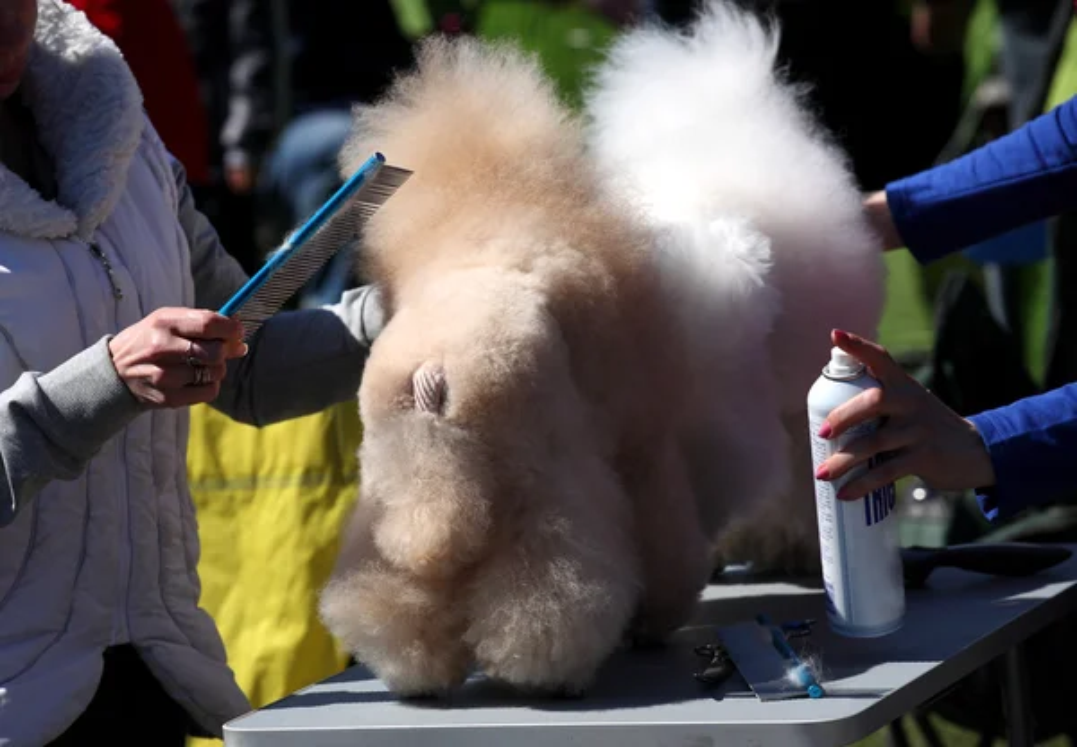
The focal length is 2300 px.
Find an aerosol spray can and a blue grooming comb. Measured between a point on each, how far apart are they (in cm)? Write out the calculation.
Aerosol spray can: at (855, 521), depth: about 178.2 cm
Blue grooming comb: at (315, 243), depth: about 174.0 cm
Offset in the image plane: about 46.7 cm
Depth offset = 178.2 - 174.0 = 4.2 cm
Straight-line distance = sqrt(offset in the image plane^2 + depth offset^2) = sqrt(46.7^2 + 4.2^2) = 46.9 cm
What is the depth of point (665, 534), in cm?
190.9
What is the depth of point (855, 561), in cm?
179.6
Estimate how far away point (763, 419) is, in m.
2.027
